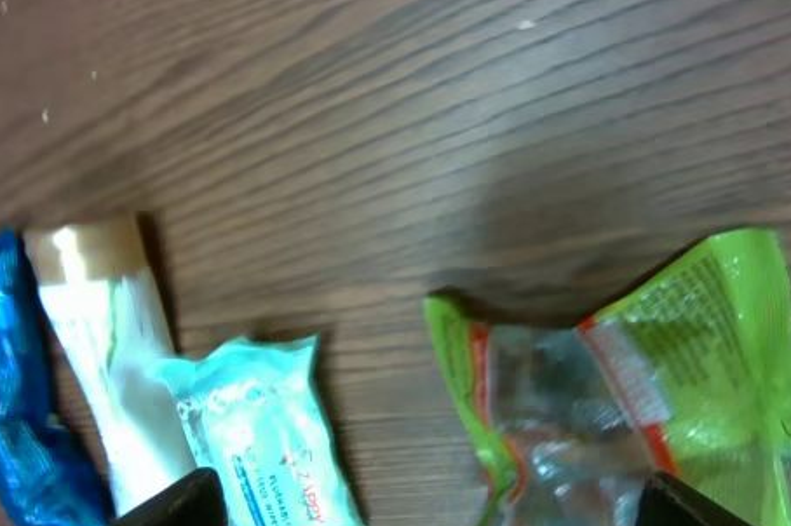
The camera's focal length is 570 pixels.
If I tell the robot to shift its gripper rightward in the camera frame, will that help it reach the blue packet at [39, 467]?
No.
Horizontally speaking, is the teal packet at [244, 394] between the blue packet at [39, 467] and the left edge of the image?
No.
